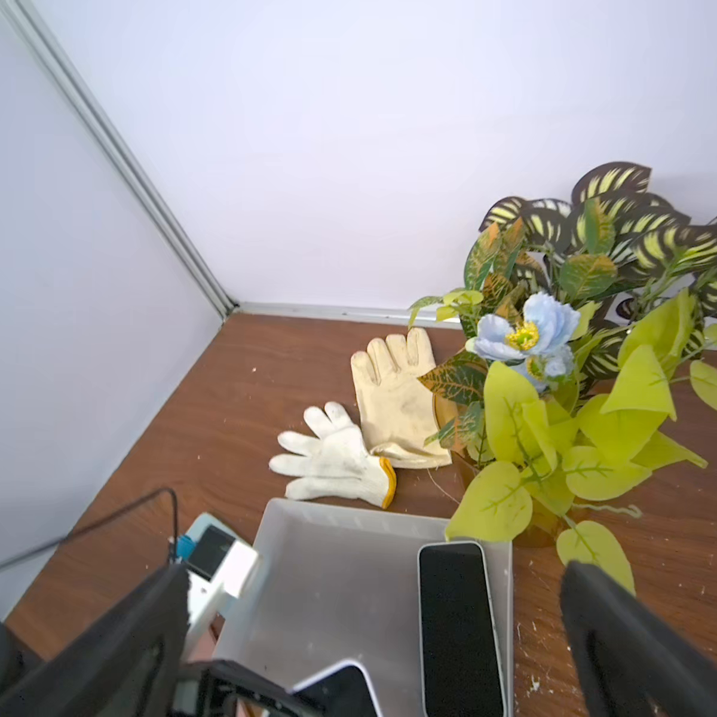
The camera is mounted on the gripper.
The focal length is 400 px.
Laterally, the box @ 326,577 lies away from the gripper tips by 1.2 in left.
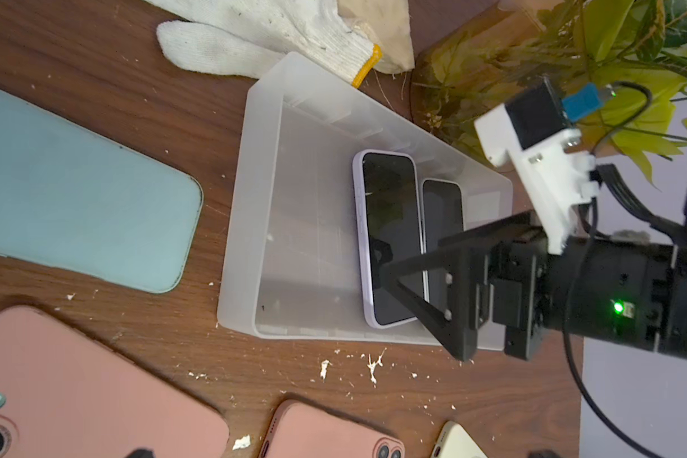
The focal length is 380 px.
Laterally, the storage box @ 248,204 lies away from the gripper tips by 2.3 in left.
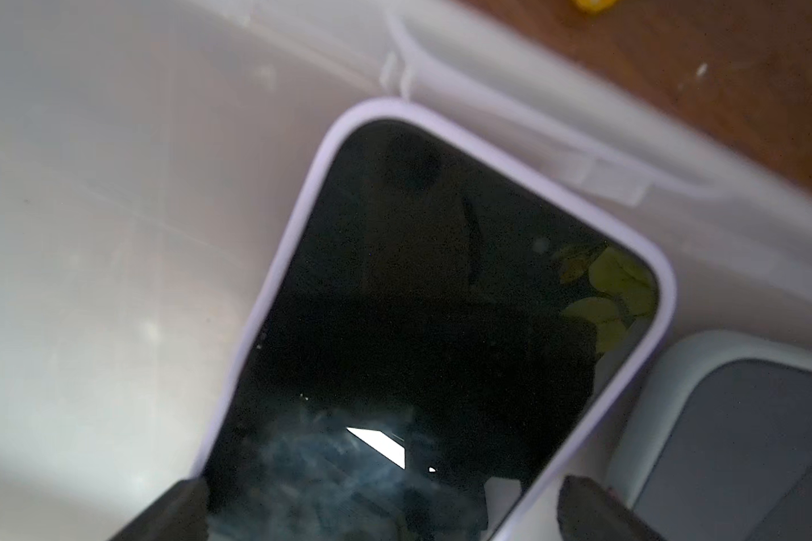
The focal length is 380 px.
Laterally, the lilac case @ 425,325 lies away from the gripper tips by 0.6 in right.
